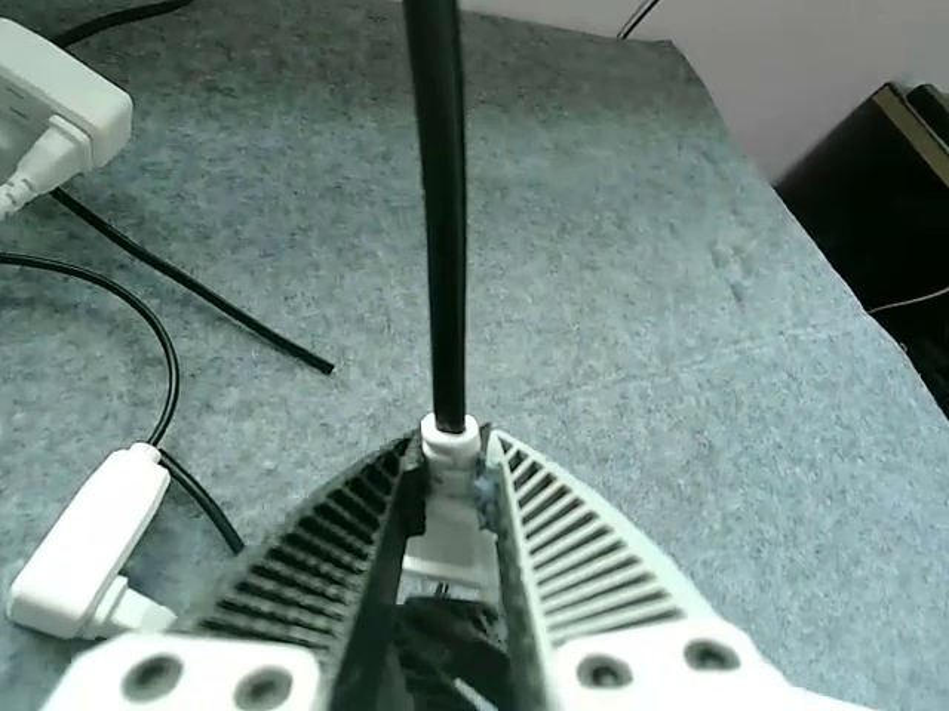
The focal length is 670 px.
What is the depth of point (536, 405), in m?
0.33
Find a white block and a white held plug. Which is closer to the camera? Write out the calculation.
White block: at (88, 547), depth ≈ 18.3 cm
White held plug: at (447, 538), depth ≈ 13.3 cm
Depths: 13.3 < 18.3
Closer: white held plug
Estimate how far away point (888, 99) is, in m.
0.97
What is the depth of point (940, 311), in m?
1.10
